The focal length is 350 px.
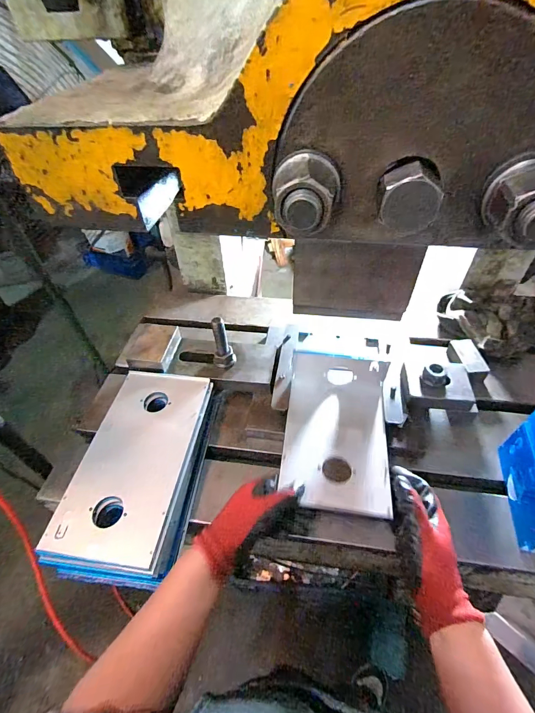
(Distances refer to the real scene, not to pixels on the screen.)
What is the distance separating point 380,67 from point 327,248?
0.894 feet

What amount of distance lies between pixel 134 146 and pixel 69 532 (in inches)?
17.77

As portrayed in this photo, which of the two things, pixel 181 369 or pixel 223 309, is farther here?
pixel 223 309

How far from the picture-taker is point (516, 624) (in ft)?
3.683

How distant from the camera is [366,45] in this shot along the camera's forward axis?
0.154 m

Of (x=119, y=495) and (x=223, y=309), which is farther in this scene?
(x=223, y=309)

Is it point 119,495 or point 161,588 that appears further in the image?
point 119,495

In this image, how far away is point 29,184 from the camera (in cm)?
22.2

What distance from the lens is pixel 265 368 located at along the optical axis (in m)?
0.613

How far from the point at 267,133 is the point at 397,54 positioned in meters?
0.066

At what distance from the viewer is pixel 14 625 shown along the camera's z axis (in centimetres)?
67.6

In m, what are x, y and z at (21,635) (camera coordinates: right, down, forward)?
(-0.487, 0.551, 0.694)

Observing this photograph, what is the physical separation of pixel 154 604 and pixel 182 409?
25.8cm

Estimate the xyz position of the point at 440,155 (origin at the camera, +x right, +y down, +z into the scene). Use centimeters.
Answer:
(8.8, -10.2, 17.8)

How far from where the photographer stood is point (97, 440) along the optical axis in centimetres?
51.9

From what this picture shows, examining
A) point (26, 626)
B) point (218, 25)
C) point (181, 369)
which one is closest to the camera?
point (218, 25)

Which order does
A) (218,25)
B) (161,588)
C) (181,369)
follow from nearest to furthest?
(218,25)
(161,588)
(181,369)

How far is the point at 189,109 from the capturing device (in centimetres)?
19.2

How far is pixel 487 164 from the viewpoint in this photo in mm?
178

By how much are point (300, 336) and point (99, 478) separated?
1.301ft

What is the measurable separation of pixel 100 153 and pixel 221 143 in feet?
0.239

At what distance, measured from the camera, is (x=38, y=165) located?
213 mm

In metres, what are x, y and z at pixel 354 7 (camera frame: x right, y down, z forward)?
(0.036, -0.144, 0.145)
